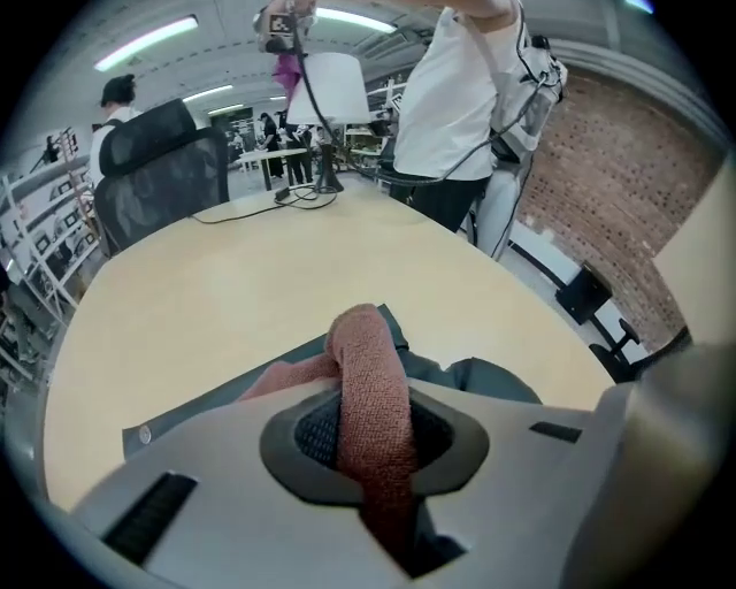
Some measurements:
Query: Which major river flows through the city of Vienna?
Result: The Danube flows through Vienna.
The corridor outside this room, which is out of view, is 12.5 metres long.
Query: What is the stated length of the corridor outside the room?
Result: 12.5 metres
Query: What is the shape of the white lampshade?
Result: A tapered cylinder
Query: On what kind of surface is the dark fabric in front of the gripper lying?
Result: A light wood-coloured tabletop
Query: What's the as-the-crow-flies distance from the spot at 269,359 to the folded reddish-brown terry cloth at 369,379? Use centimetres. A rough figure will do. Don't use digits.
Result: Twelve centimetres.
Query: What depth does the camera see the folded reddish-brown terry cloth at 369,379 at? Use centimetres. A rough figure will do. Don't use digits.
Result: Eight centimetres.
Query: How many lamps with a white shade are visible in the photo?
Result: One
